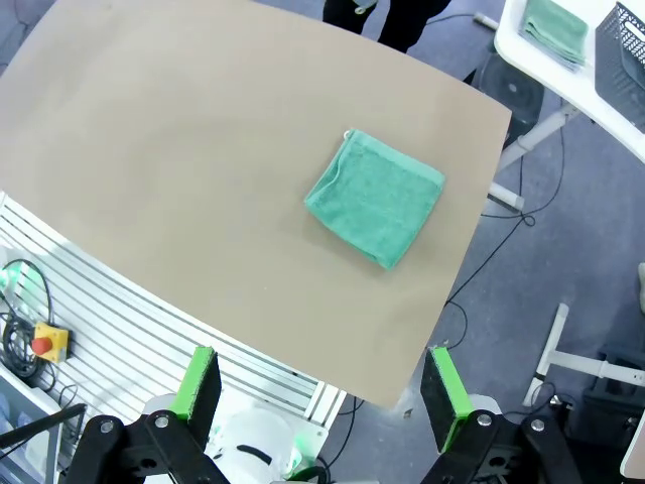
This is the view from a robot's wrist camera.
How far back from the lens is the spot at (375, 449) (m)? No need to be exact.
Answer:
Roughly 1.39 m from the viewpoint.
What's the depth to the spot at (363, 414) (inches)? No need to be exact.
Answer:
It's roughly 56 in from the lens.
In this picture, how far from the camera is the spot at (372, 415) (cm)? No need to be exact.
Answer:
Somewhere near 142 cm.
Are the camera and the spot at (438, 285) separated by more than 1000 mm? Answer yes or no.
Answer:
no
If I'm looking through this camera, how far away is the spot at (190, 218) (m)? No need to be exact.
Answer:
Maybe 0.58 m.
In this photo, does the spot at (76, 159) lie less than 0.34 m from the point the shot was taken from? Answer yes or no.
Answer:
no
